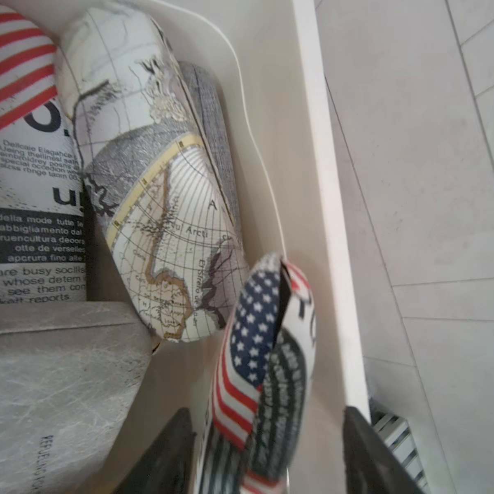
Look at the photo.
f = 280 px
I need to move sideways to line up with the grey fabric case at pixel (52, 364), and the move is 3.3 inches to the left.
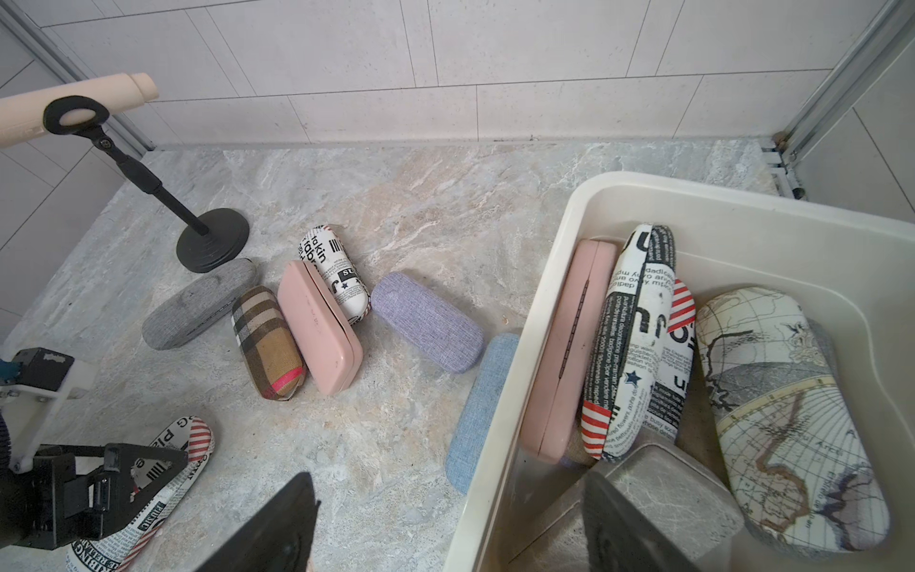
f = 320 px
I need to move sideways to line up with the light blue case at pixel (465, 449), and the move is 0.8 inches to the right.
